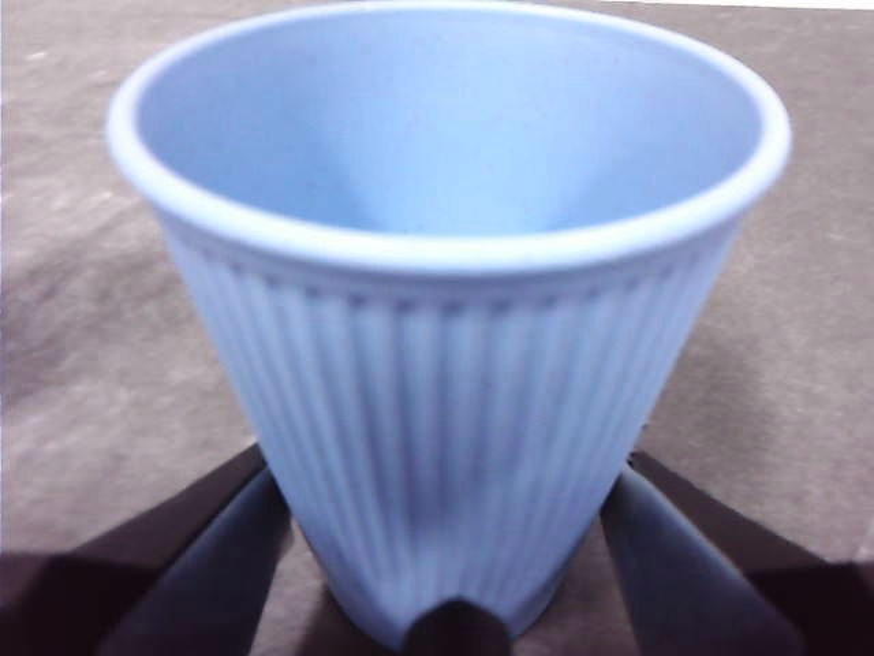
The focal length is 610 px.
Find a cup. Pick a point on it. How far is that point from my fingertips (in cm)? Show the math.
Where the fingertips would meet: at (447, 444), depth ≈ 13.4 cm
Cup: at (451, 219), depth ≈ 12.1 cm
Forward = object depth - fingertip depth = 12.1 - 13.4 = -1.3 cm
Right of the fingertips ≈ 0.1 cm
Down from the fingertips ≈ -4.7 cm
Distance = √(forward² + right² + down²) = √((-1.3)² + 0.1² + (-4.7)²) = 4.9 cm
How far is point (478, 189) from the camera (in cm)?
11.8
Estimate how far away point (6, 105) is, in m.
0.376
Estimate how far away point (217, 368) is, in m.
0.197
